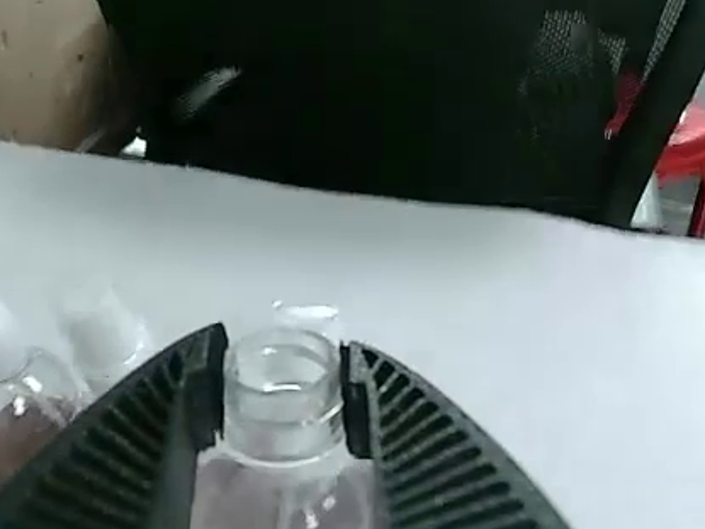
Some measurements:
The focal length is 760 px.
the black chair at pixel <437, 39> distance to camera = 59 cm
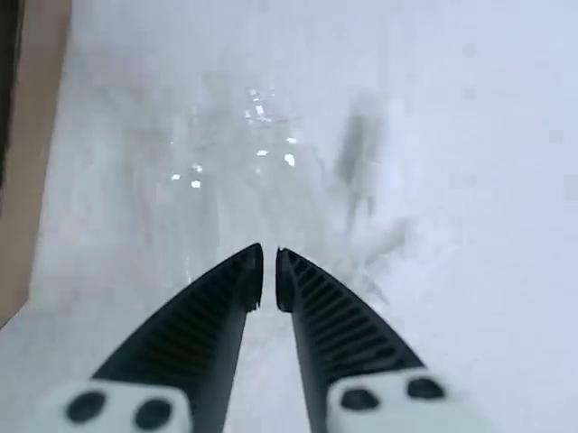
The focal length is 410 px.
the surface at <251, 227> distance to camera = 22 cm
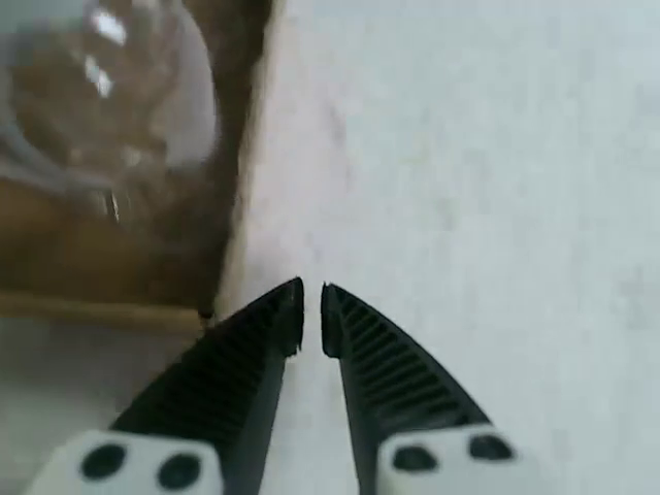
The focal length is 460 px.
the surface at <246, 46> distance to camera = 18 cm
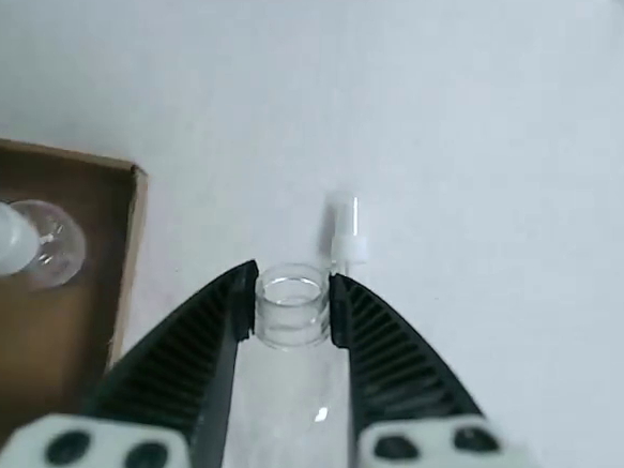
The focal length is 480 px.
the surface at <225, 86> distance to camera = 31 cm
